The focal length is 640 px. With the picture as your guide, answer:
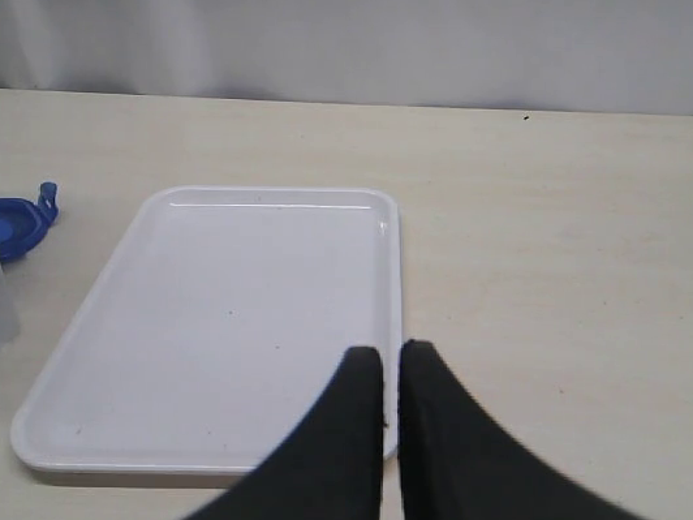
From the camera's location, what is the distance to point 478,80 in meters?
0.674

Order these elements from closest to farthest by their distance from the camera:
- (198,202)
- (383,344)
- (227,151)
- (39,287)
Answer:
(383,344), (39,287), (198,202), (227,151)

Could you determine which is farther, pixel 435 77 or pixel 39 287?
pixel 435 77

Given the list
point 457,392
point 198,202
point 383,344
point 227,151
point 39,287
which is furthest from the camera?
point 227,151

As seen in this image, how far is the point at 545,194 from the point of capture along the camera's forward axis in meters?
0.542

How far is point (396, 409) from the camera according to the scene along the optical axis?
0.402 ft

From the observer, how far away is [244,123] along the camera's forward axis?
0.674 metres

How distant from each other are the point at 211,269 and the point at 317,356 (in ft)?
0.390

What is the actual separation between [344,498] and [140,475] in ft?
0.951

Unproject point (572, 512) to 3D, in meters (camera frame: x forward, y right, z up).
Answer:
(0.062, 0.022, -0.024)

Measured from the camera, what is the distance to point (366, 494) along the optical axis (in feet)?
0.226

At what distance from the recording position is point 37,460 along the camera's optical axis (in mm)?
326

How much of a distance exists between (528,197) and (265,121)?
29.1 cm

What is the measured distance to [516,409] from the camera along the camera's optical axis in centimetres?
35.5

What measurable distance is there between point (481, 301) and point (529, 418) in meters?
0.099

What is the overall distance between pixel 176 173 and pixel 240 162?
2.29 inches

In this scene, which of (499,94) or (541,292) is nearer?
(541,292)

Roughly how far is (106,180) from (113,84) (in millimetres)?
230

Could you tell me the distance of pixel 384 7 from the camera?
64.2 cm

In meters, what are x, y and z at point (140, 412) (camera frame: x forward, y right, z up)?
(0.358, -0.112, -0.083)

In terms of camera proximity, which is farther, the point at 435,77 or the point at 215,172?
the point at 435,77

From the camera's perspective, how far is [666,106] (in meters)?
0.661

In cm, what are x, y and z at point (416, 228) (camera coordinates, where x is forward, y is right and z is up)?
(50.3, 5.5, 2.5)
